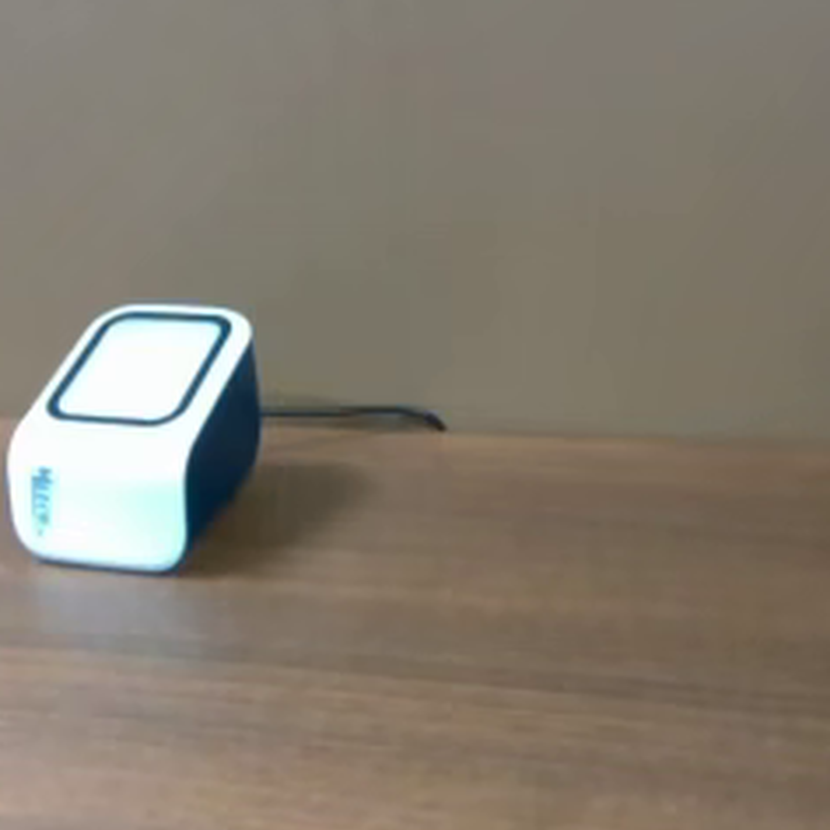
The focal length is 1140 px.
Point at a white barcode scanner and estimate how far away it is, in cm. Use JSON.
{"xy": [138, 432], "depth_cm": 50.1}
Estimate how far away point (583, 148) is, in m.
0.561
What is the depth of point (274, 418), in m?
0.665
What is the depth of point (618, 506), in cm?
55.1
